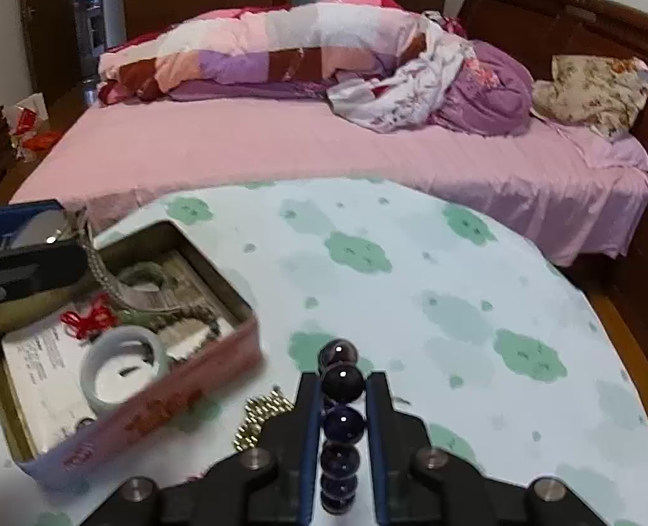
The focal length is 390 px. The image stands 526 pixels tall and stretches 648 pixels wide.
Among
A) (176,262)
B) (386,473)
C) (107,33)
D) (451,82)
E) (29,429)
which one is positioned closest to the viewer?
(386,473)

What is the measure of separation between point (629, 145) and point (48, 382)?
1.60 m

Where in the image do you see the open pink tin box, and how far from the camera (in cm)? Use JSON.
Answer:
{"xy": [148, 412], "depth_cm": 21.7}

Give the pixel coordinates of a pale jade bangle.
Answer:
(125, 360)

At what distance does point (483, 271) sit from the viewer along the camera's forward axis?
0.35 metres

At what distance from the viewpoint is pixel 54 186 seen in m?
0.75

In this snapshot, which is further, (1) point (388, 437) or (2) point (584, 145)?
(2) point (584, 145)

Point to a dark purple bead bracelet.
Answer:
(341,418)

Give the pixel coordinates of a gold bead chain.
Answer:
[260, 413]

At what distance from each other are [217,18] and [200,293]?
1.17 metres

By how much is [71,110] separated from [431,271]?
331.6 cm

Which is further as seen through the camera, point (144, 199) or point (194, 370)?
point (144, 199)

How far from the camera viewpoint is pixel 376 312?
320mm

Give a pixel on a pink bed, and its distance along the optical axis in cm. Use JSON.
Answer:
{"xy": [350, 153], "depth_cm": 86.8}

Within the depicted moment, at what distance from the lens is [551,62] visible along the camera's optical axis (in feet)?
4.74

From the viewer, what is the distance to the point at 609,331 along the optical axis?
105.5 centimetres

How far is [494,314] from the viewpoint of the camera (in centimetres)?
31.7

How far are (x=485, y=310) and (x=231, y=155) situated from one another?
68.6 cm

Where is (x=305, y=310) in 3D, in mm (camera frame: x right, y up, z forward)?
(-16, -40, 319)

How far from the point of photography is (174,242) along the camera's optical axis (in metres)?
0.34

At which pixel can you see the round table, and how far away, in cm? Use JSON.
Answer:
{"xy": [477, 310], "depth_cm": 32.1}

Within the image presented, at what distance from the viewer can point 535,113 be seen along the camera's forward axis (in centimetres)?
126.1

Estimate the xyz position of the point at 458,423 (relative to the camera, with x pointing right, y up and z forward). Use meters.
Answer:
(0.094, -0.113, 0.245)
